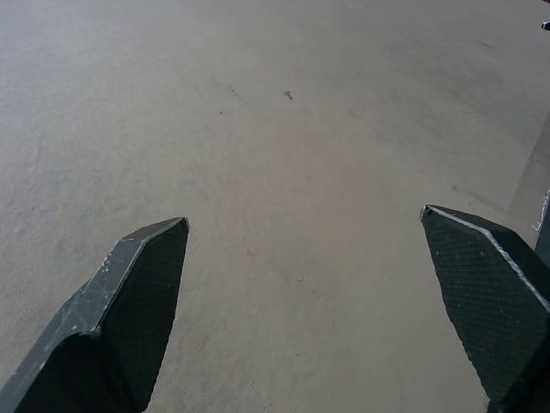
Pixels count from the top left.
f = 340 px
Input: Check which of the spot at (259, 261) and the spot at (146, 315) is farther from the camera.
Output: The spot at (259, 261).
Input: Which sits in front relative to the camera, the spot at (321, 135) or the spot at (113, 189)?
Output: The spot at (113, 189).
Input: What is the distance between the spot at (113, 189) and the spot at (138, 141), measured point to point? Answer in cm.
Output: Roughly 3.5 cm.
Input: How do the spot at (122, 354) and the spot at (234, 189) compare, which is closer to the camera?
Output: The spot at (122, 354).
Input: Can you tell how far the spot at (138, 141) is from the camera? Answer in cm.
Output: Roughly 18.1 cm.
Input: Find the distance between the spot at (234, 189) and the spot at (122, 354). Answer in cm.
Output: Roughly 11.7 cm.
